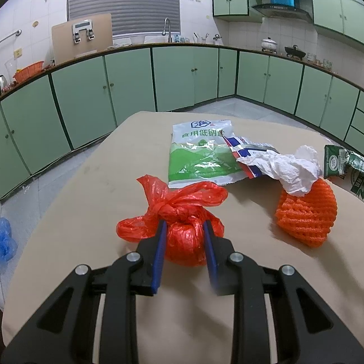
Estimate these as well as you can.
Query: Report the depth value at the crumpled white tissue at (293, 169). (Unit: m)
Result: 0.164 m
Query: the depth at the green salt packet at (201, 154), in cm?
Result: 25.9 cm
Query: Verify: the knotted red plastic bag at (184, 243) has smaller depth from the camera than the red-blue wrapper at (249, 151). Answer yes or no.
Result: Yes
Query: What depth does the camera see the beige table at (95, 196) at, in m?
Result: 0.225 m
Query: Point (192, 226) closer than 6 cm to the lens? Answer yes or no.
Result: No
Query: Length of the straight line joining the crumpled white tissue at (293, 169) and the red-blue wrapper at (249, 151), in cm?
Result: 6.6 cm
